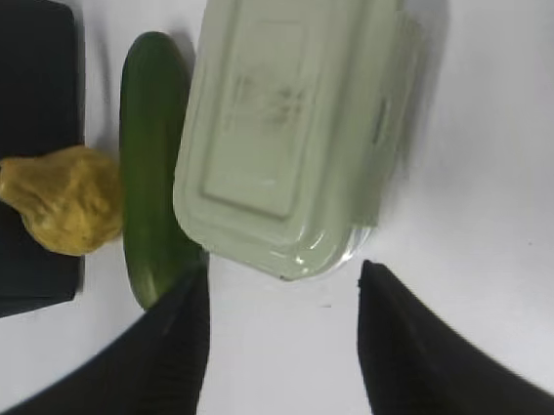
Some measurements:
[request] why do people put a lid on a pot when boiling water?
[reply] the lid traps heat so the water boils faster.
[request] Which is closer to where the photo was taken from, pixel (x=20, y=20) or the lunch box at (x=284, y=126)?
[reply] the lunch box at (x=284, y=126)
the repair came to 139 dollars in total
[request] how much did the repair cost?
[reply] 139 dollars
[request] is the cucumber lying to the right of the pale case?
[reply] no, it's to the left of it
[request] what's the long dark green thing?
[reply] a cucumber
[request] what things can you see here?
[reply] a pale green case, a cucumber, a crinkled golden-brown thing, a black object and two gripper fingers
